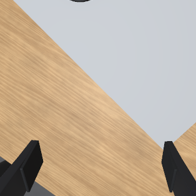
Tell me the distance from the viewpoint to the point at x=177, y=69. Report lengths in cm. About 30.6 centimeters.
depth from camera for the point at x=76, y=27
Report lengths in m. Its depth is about 0.343 meters.
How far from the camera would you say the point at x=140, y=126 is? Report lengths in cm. Maybe 32.3 centimeters.
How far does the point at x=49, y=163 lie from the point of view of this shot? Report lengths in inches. 14.4 inches, roughly.
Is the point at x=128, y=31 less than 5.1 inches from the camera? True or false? False
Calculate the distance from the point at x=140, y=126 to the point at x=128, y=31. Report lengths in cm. They're about 15.1 centimeters apart.
